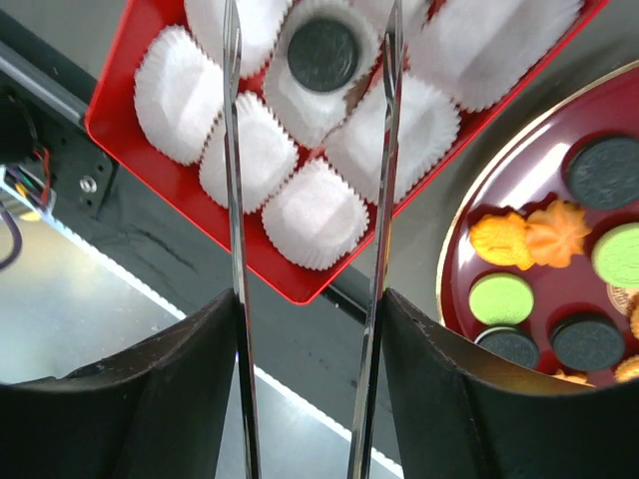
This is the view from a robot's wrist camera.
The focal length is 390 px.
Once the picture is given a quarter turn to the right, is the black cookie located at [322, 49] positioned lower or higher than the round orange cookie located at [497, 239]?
higher
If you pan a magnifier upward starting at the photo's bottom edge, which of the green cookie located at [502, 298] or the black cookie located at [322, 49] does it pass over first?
the green cookie
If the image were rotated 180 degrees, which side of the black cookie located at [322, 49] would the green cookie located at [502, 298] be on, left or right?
left
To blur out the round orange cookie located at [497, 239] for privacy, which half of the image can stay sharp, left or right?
left
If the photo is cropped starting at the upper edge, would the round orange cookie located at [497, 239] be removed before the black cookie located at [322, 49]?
no
